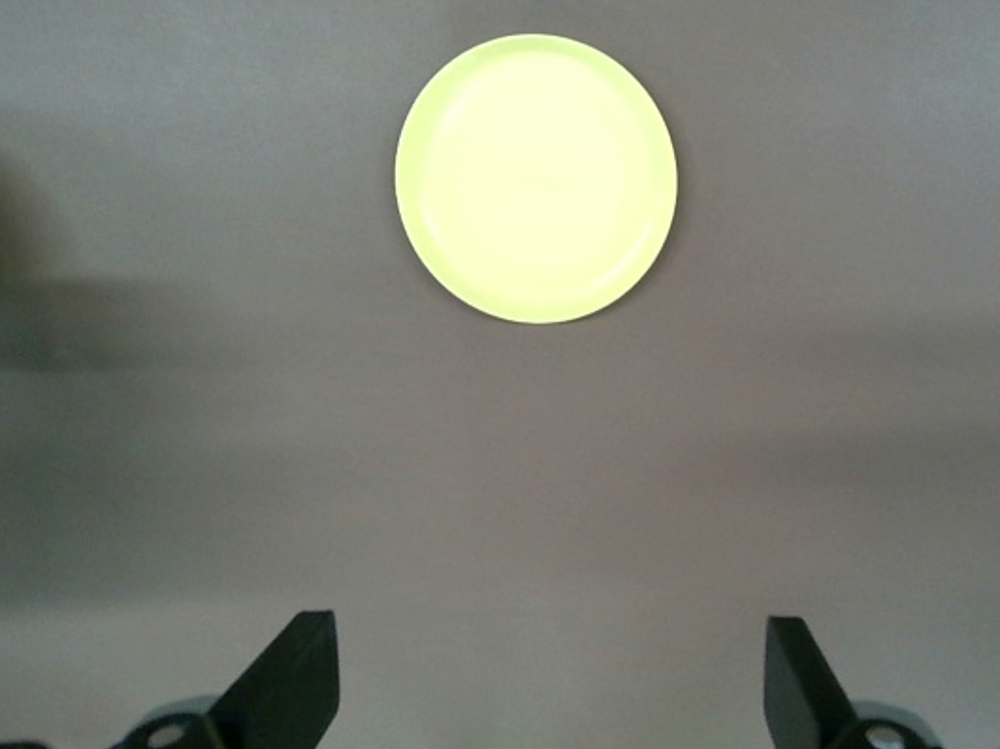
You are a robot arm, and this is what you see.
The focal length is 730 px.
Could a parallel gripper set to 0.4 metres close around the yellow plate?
yes
